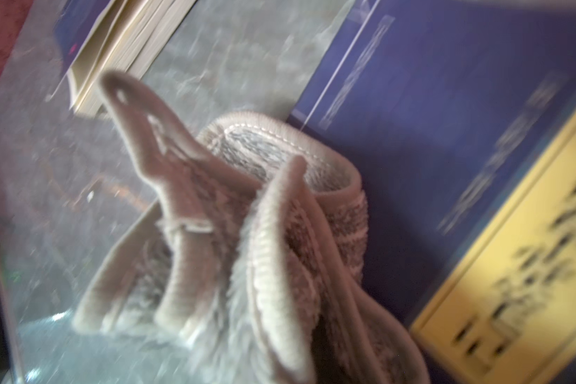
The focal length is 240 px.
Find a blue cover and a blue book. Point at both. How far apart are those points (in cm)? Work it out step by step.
Blue cover: at (432, 69), depth ≈ 9.3 cm
Blue book: at (474, 102), depth ≈ 8.5 cm
Offset across the image ≈ 1.8 cm
Depth offset = 9.3 − 8.5 = 0.8 cm
Straight-line distance = √(offset across the image² + depth offset²) = √(1.8² + 0.8²) = 2.0 cm
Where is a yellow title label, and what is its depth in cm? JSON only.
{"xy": [537, 288], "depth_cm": 7.1}
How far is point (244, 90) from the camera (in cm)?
14.6
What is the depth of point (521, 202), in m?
0.075
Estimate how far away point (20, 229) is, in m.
0.254
